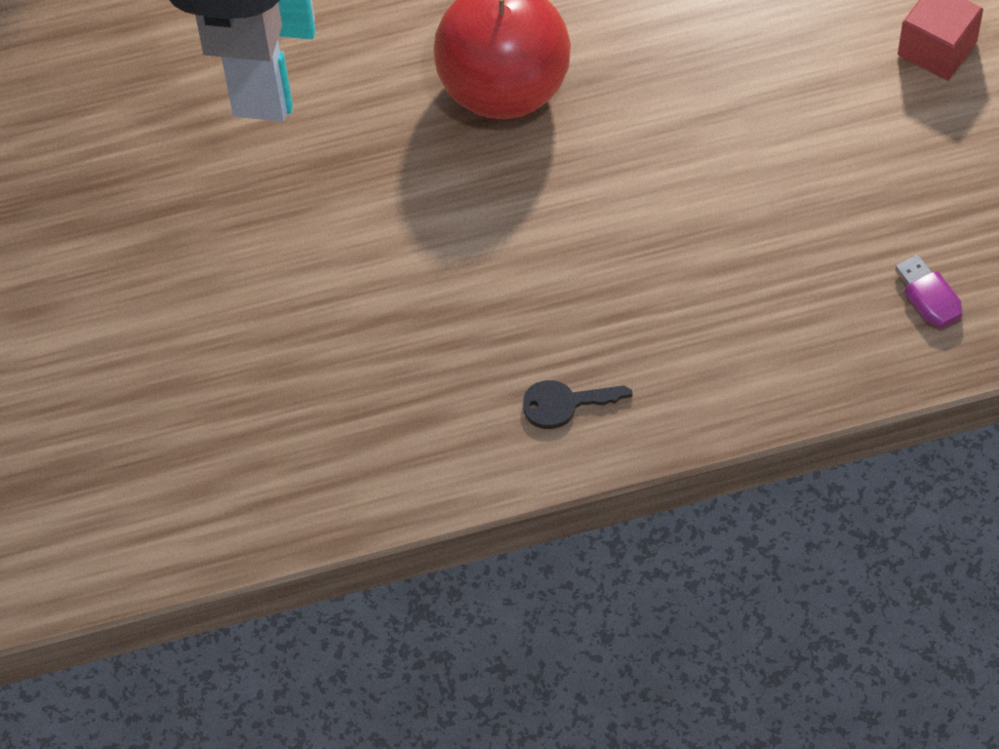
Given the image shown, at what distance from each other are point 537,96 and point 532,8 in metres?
0.040

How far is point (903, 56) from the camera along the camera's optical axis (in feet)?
5.280

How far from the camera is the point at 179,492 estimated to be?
149.5 centimetres

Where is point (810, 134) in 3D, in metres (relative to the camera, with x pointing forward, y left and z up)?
(1.590, -0.143, 0.111)

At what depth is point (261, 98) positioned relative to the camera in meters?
1.421

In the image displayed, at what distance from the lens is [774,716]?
2.469 meters

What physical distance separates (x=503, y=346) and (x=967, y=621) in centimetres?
105.0

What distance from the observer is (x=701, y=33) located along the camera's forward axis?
1620mm

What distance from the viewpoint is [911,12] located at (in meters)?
1.592

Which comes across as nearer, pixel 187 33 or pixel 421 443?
pixel 421 443

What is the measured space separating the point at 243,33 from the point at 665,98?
28.9 cm

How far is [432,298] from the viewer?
1545 mm

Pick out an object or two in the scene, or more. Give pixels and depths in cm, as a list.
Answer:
- key (564, 402): 151.3 cm

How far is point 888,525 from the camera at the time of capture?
2.549 meters

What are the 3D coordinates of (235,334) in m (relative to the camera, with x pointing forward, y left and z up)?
(1.536, 0.117, 0.018)

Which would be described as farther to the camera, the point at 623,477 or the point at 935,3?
the point at 935,3

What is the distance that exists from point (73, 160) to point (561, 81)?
0.742ft
